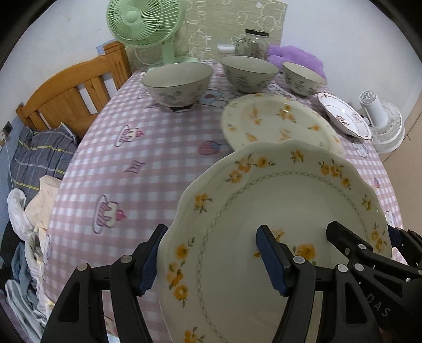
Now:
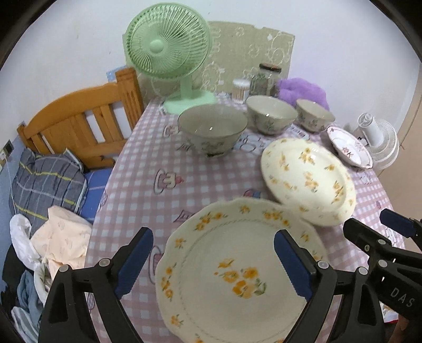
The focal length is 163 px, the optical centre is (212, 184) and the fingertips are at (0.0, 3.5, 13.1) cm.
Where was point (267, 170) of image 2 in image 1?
[227, 119]
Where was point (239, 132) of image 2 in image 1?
[198, 81]
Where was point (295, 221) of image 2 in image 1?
[248, 173]
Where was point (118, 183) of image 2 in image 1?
[88, 141]
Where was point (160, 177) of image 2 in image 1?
[124, 132]
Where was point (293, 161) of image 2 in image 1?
[268, 116]
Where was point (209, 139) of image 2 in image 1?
[164, 89]
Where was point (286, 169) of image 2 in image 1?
[257, 123]
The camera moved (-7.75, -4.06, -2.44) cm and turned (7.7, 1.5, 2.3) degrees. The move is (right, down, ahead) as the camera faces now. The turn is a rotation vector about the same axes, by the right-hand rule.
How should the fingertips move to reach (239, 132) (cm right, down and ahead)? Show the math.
Same point in image 1: (198, 81)
Lens distortion: too large to triangulate
Depth ~ 25.1 cm
Right of the camera ~ 4.4 cm
Down from the camera ~ -8.4 cm
Offset = (right, down, depth) - fingertips = (4.4, -8.4, 25.1) - (0.0, 3.5, 13.1) = (4.4, -11.9, 12.0) cm
Between the fingers? no
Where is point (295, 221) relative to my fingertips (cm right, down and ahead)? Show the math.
Same point in image 1: (248, 173)
Lens distortion: too large to triangulate
Depth ~ 19.5 cm
Right of the camera ~ 11.1 cm
Down from the camera ~ 5.0 cm
Offset = (right, down, depth) - fingertips = (11.1, 5.0, 19.5) - (0.0, 3.5, 13.1) = (11.1, 1.5, 6.4) cm
Between the fingers? no
